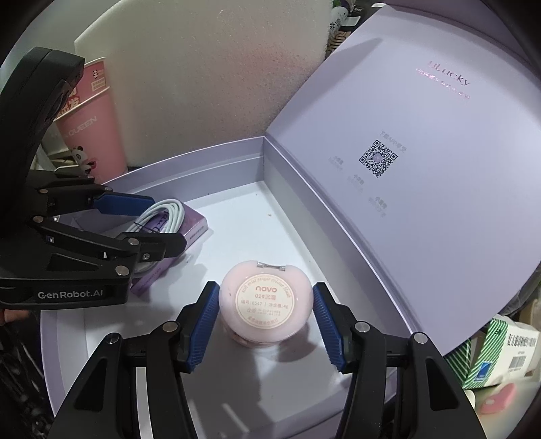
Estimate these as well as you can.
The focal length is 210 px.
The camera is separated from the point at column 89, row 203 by 5 inches.
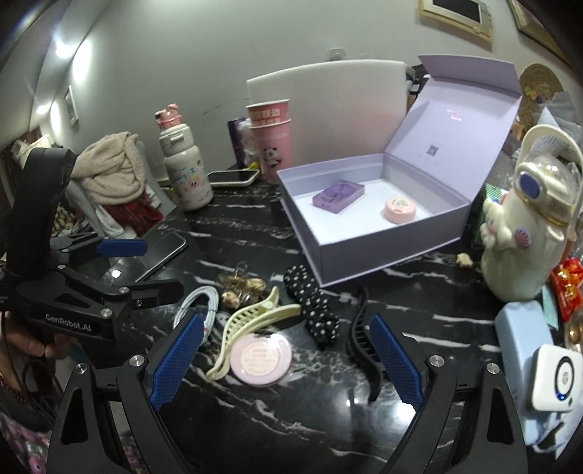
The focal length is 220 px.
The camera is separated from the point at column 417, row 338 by 7 inches.
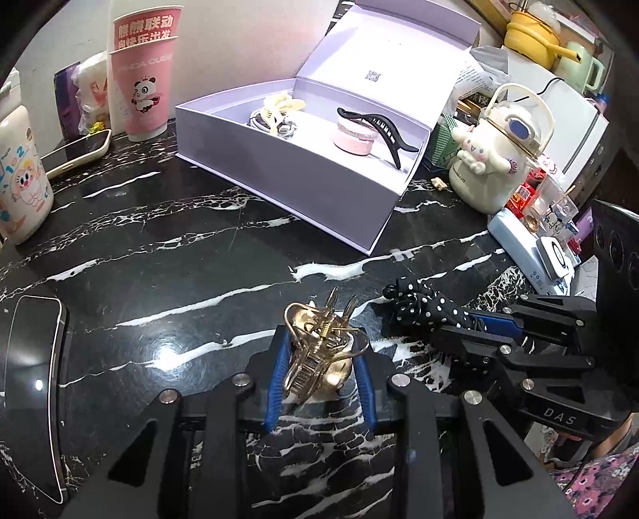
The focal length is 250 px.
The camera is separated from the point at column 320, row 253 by 7 inches.
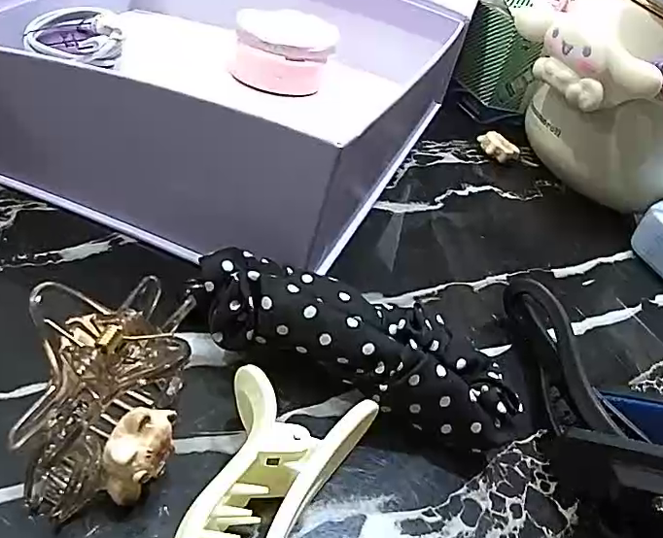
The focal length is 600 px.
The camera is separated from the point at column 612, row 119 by 11 inches.
